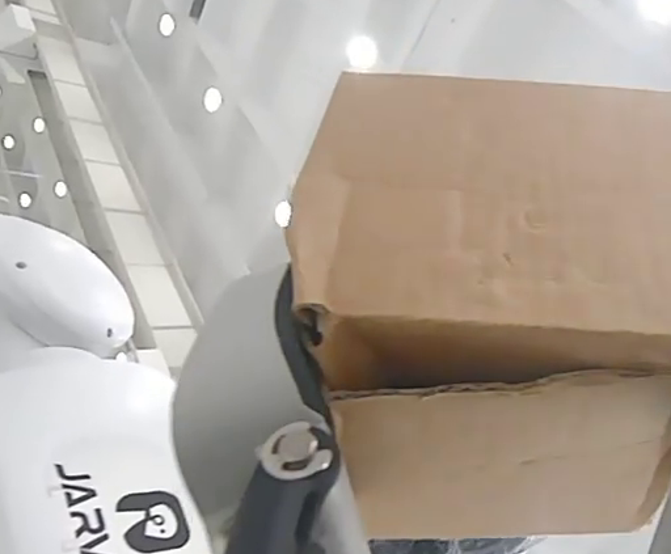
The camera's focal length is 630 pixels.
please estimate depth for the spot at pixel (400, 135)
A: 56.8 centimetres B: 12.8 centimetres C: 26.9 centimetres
B
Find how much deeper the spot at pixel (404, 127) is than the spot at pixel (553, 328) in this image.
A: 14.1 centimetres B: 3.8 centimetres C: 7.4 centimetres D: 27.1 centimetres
B
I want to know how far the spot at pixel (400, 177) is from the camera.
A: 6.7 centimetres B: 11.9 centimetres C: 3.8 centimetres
B
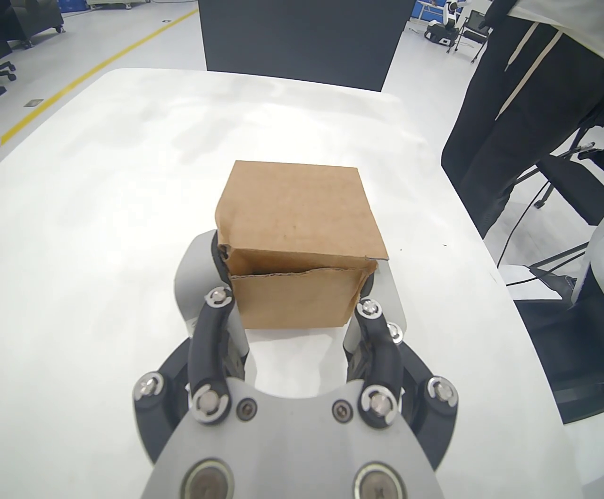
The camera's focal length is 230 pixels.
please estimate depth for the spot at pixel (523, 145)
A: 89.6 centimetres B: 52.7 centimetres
B
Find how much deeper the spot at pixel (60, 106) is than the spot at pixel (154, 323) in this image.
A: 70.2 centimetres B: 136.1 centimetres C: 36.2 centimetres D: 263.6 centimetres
B
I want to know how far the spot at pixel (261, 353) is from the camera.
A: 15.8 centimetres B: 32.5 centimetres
A
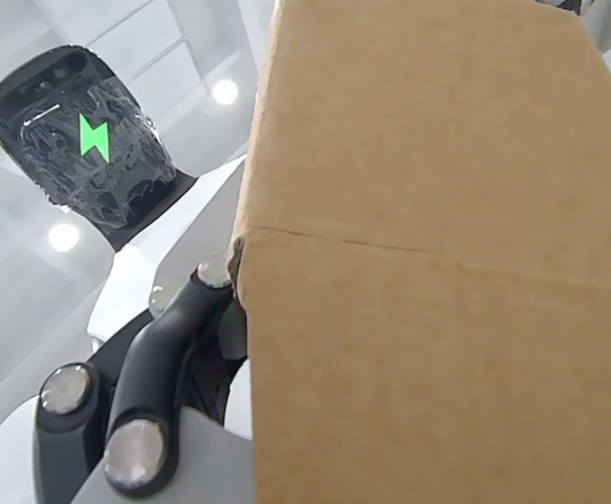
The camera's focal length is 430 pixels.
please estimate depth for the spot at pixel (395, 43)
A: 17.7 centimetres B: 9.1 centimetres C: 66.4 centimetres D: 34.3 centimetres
B
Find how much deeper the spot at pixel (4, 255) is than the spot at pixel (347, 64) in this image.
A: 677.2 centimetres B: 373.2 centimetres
B
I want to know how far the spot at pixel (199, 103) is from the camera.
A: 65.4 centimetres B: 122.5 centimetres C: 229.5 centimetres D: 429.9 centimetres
D
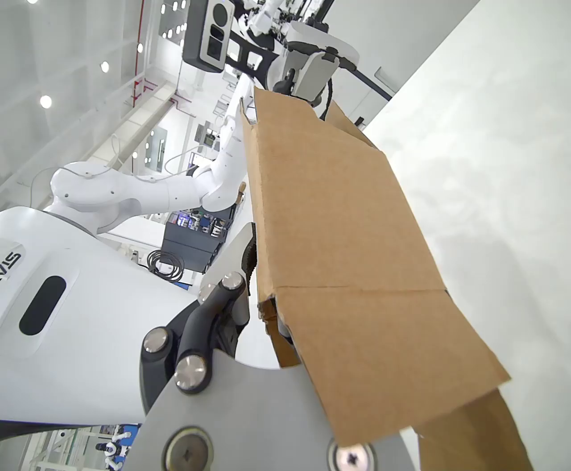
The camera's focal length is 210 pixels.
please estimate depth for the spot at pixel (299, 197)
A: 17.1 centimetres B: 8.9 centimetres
B
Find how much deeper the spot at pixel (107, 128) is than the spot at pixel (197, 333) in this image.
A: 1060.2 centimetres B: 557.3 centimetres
B
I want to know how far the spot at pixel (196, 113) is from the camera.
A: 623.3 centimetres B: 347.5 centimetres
A
